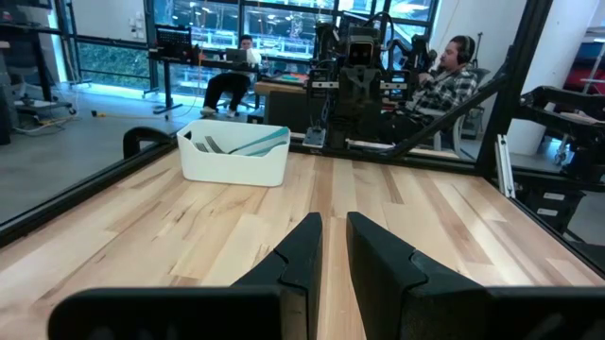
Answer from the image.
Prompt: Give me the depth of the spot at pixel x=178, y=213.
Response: About 43.5cm from the camera.

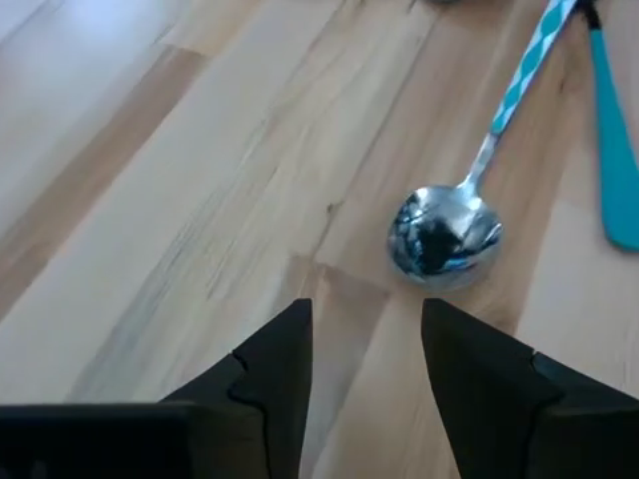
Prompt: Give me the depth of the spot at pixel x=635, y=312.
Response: About 14.1cm from the camera.

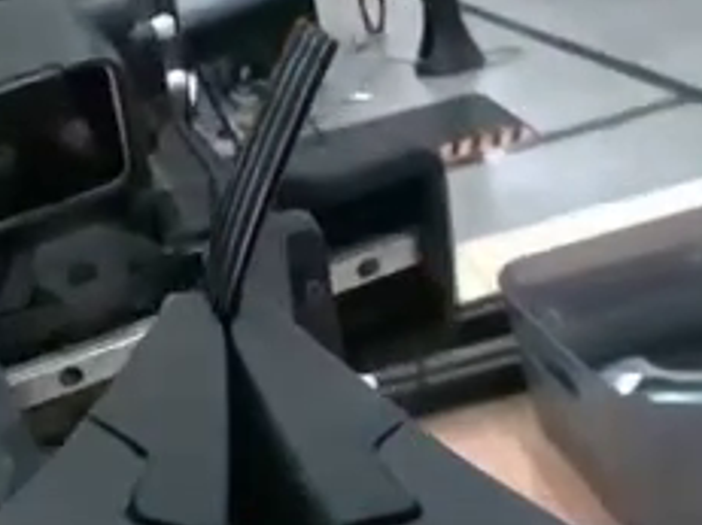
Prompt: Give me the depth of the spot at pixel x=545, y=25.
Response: About 406.9cm from the camera.

